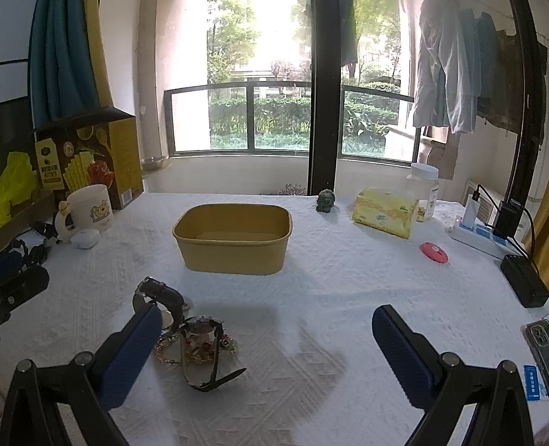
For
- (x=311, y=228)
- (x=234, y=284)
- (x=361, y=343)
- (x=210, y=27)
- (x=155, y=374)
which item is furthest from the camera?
(x=210, y=27)

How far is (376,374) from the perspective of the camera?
193 mm

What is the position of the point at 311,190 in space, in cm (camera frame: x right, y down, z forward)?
(10.8, -9.4, 70.9)

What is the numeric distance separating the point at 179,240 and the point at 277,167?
1.80 m

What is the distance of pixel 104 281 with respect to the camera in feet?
0.98

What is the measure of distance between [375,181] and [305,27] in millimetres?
1470

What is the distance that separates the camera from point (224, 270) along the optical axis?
1.091 feet

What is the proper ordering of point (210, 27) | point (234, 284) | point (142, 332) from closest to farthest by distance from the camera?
1. point (142, 332)
2. point (234, 284)
3. point (210, 27)

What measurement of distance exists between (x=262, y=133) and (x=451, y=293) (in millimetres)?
2014

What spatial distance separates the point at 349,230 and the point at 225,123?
191.0 centimetres

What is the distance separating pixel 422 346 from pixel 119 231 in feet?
1.67

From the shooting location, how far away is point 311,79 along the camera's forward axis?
604 millimetres

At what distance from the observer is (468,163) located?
5.692 feet

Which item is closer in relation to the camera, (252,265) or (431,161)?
(252,265)

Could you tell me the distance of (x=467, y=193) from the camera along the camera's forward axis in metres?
1.81

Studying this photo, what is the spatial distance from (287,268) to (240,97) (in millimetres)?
1958

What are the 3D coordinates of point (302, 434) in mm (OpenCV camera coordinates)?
(25, 170, 145)

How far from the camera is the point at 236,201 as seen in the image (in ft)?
1.87

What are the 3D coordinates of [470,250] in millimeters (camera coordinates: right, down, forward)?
(379, 47, 367)

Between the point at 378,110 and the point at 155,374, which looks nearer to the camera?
the point at 155,374

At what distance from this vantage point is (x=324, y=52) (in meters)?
0.53

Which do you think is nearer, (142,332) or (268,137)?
(142,332)

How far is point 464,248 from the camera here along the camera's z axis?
0.38 metres
